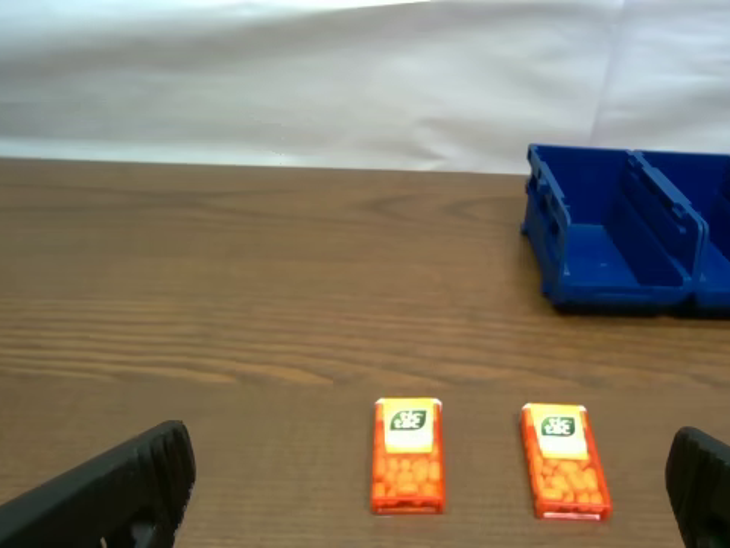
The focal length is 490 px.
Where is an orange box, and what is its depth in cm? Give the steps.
Position in the image: (571, 493)
Opposite edges: (555, 405), (575, 517)
Apparent size = sqrt((575 - 555)**2 + (517 - 405)**2) = 114 px
Physical size ~ 6.2 cm
Depth = focal length * physical size / apparent size = 490 * 6.2 / 114 = 26.6 cm
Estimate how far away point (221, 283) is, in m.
0.401
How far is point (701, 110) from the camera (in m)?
0.562
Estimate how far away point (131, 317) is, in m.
0.362
